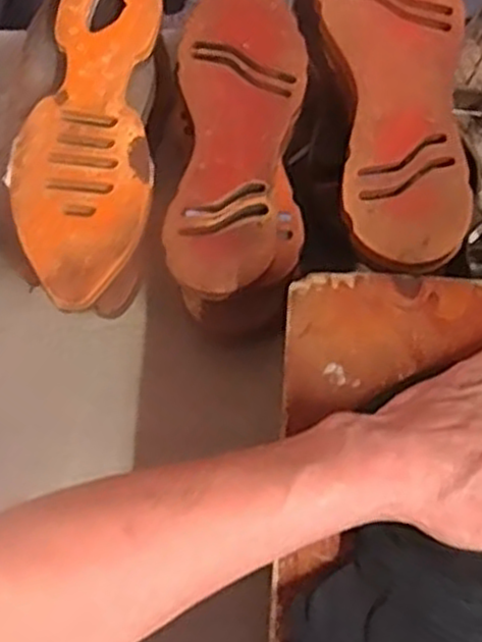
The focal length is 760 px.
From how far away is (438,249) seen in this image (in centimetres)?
52.6

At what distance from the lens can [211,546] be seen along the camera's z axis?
35.7 cm

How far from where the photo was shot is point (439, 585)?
40.7cm

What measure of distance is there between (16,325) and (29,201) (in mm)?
153

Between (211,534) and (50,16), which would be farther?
(50,16)

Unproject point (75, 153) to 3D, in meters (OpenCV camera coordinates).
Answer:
(-0.123, -0.125, 0.554)

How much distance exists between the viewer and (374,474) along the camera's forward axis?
37.5 cm

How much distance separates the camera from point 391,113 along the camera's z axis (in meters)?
0.550

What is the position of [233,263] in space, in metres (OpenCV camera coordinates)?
(-0.005, -0.041, 0.534)

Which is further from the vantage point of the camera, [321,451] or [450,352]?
[450,352]

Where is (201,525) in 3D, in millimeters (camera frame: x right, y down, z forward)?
(-18, 92, 357)

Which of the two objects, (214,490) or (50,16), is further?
(50,16)

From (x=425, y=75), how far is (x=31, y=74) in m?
0.311

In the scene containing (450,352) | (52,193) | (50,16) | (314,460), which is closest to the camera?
(314,460)

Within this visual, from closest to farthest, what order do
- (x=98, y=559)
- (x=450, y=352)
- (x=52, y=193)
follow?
(x=98, y=559) < (x=450, y=352) < (x=52, y=193)

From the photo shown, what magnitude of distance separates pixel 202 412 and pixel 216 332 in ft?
0.218

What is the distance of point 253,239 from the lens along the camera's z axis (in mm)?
536

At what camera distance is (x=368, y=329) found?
460 mm

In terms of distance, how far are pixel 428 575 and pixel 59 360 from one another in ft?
1.200

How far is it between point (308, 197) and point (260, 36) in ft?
0.475

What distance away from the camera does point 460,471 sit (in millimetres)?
378

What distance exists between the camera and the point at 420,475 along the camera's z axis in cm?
37.7

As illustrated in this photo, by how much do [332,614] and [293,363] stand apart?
0.135m
